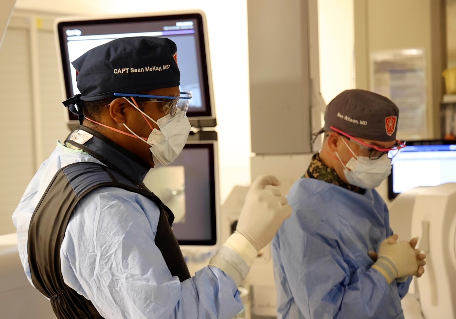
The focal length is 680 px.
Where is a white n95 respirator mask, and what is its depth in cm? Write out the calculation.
Location: (166, 136)
Edges: (124, 97), (173, 159)
Span in the image = √((173 - 124)² + (159 - 97)²) = 79 px
True span ≈ 17.5 cm
Depth = focal length × true span / span in the image = 680 × 17.5 / 79 = 150.6 cm
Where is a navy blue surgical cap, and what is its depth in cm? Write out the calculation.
Location: (124, 69)
Edges: (63, 102), (176, 53)
Span in the image = √((176 - 63)² + (102 - 53)²) = 123 px
True span ≈ 25.5 cm
Depth = focal length × true span / span in the image = 680 × 25.5 / 123 = 141.0 cm
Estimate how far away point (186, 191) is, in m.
2.44
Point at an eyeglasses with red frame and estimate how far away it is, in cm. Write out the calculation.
Location: (373, 148)
Edges: (330, 128), (398, 152)
Span in the image = √((398 - 330)² + (152 - 128)²) = 72 px
True span ≈ 20.1 cm
Depth = focal length × true span / span in the image = 680 × 20.1 / 72 = 189.8 cm
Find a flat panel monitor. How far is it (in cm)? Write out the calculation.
Location: (143, 27)
Edges: (57, 31), (209, 67)
Span in the image = √((209 - 57)² + (67 - 31)²) = 156 px
True span ≈ 54.5 cm
Depth = focal length × true span / span in the image = 680 × 54.5 / 156 = 237.6 cm
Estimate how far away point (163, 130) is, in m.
1.49
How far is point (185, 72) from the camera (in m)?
2.38
